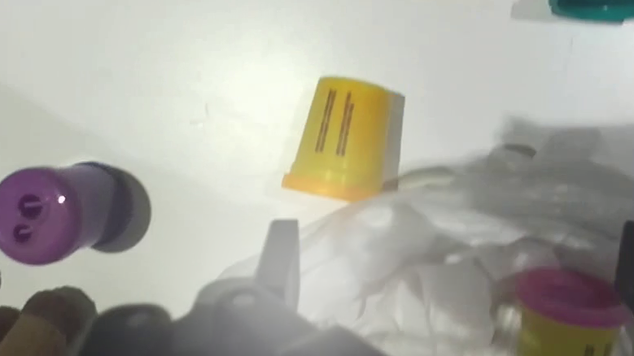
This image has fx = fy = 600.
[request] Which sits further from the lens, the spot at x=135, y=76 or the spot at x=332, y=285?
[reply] spot at x=135, y=76
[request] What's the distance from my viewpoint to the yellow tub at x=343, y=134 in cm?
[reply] 27.2
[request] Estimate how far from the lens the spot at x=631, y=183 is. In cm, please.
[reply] 22.4
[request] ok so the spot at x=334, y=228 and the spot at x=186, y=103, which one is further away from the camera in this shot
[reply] spot at x=186, y=103
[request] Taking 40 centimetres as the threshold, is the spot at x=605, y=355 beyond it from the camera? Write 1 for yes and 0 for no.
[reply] 0
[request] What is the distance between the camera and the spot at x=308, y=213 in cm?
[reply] 32.1
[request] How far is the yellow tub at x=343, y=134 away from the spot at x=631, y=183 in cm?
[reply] 12.1
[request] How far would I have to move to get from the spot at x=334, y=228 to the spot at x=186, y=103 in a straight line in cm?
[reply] 12.3
